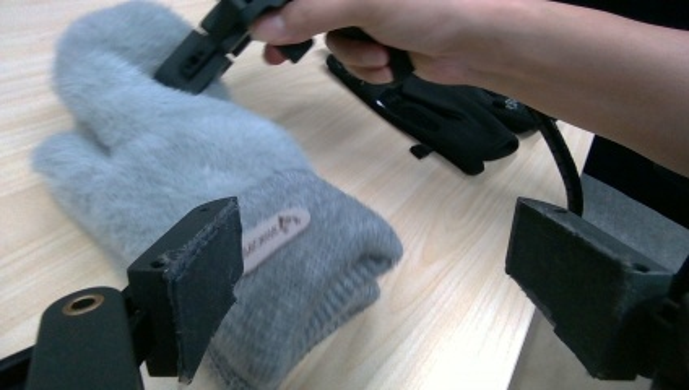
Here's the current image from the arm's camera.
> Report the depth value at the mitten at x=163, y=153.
16.9 cm
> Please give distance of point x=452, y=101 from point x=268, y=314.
28.6 cm
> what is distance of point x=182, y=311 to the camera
6.7 cm
